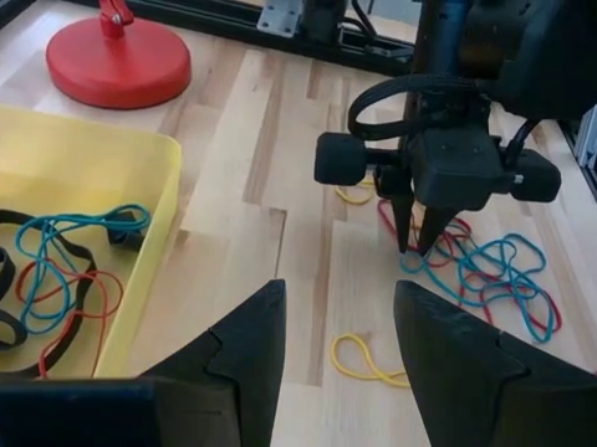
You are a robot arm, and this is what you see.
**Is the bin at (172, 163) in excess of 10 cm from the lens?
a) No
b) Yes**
b

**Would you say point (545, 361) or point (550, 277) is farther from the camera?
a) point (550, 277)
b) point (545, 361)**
a

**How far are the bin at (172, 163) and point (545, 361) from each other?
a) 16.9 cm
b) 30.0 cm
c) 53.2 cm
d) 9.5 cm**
b

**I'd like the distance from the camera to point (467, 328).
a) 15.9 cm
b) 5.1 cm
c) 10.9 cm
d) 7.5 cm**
d

